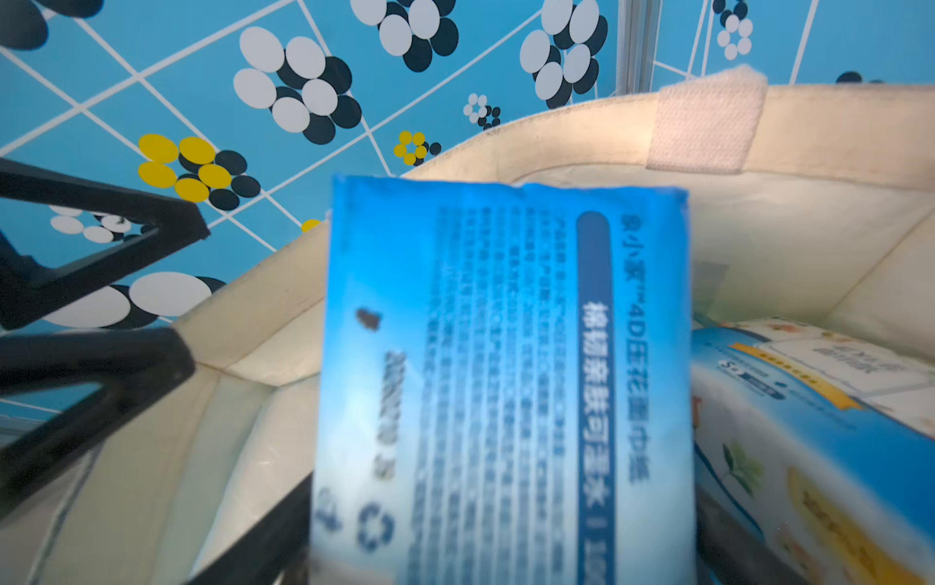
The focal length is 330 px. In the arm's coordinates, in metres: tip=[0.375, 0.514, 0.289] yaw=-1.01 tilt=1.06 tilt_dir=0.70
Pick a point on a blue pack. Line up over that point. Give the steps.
Blue pack: at (505, 379)
Going straight down, the gripper lands at: (487, 472)
Offset right in the image ≈ 0.013 m
Offset up in the image ≈ 0.012 m
Image right, in the arm's axes = (cos(yaw), sin(yaw)) = (cos(-1.01), sin(-1.01)) = (0.532, -0.847)
Image up, in the arm's axes = (-sin(yaw), cos(yaw)) = (0.847, 0.532)
Move = offset right × image right + offset up × image up = 0.013 × (0.532, -0.847) + 0.012 × (0.847, 0.532) = (0.017, -0.005) m
Goal = tip + move = (0.375, 0.514) + (0.017, -0.005) = (0.392, 0.509) m
Length of the move = √(0.017² + (-0.005)²) = 0.018 m
Lined up to begin with (within 0.02 m)? 0.018 < 0.02, so yes
